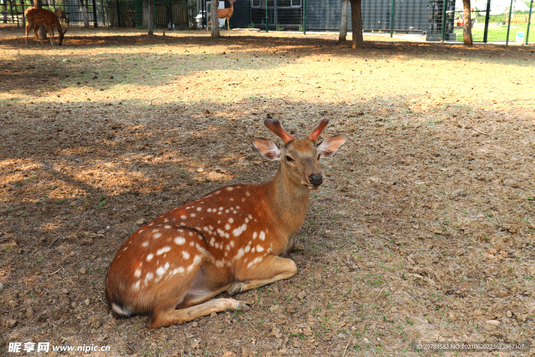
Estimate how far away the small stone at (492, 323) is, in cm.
303.1
